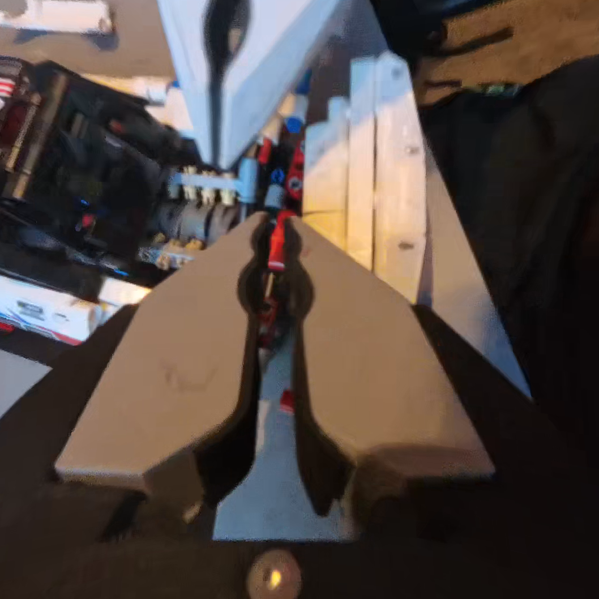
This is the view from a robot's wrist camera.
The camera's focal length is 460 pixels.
Do you think the spot at pixel (x=263, y=518) or the spot at pixel (x=116, y=478) is closer to the camera?
A: the spot at pixel (x=116, y=478) B: the spot at pixel (x=263, y=518)
A
distance the spot at pixel (x=15, y=42) and the spot at pixel (x=573, y=449)
A: 66.8 cm B: 137.2 cm C: 32.5 cm D: 281.7 cm
C
What is the distance between the camera and the spot at pixel (x=191, y=384)?
A: 16.9 cm B: 7.8 cm C: 24.8 cm D: 11.5 cm
B
Which is farther out, the spot at pixel (x=83, y=22) or the spot at pixel (x=573, y=449)?
A: the spot at pixel (x=573, y=449) B: the spot at pixel (x=83, y=22)
B
Could you estimate how far the spot at pixel (x=15, y=42) is from the camera?
A: 49.4 cm B: 24.9 cm C: 6.3 cm D: 12.6 cm
B
Using depth, how far is the spot at pixel (x=116, y=478) from the spot at pixel (x=91, y=386)?
A: 6.5 cm B: 1.8 cm C: 12.3 cm D: 3.5 cm
B
